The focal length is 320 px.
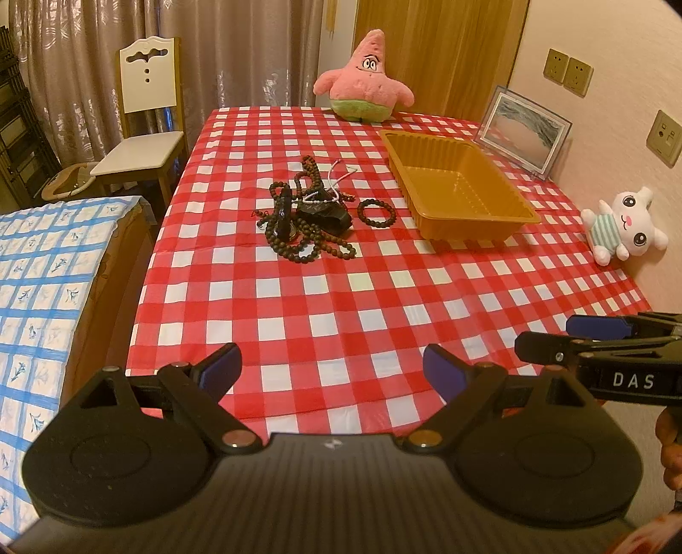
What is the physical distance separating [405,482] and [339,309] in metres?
0.298

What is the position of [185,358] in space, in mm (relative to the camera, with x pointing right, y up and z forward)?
(-145, -87, 279)

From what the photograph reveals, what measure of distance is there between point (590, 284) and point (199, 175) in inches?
27.61

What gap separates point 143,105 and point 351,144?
51.94 inches

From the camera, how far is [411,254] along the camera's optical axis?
0.418 m

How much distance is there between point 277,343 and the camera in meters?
0.306

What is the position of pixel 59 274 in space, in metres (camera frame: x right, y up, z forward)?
(-0.759, -0.013, 0.637)

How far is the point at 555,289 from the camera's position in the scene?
392 millimetres

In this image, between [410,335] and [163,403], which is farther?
[410,335]

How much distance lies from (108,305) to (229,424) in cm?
88.4

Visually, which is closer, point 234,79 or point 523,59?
point 523,59

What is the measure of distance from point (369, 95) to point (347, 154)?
184 mm

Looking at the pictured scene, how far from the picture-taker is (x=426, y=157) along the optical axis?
1.885 ft

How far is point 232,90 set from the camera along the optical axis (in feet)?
4.621

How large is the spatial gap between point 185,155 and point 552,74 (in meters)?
1.623

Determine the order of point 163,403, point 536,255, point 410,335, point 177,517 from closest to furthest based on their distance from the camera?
point 177,517
point 163,403
point 410,335
point 536,255

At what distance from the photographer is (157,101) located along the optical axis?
1254 millimetres

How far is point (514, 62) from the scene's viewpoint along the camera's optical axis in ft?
2.273

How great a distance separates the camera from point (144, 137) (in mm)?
1329

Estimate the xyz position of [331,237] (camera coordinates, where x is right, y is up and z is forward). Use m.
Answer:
(-0.001, 0.043, 0.417)

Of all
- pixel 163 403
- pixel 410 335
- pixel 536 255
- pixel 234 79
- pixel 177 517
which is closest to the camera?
pixel 177 517

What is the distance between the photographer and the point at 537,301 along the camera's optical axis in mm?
375
